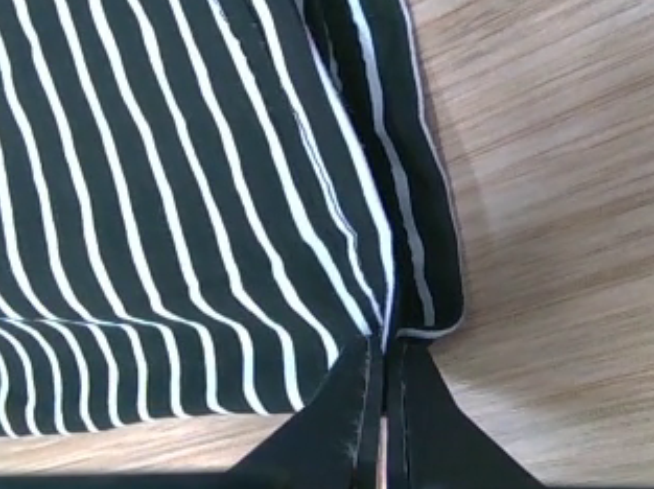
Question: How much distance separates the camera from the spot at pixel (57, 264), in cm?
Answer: approximately 19 centimeters

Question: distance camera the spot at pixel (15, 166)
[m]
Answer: approximately 0.19 meters

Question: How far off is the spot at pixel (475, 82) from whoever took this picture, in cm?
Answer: approximately 13 centimeters

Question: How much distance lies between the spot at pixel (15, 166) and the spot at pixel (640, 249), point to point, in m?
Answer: approximately 0.14 meters

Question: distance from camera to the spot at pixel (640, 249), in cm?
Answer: approximately 13 centimeters

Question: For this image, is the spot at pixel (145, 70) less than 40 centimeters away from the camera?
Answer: yep

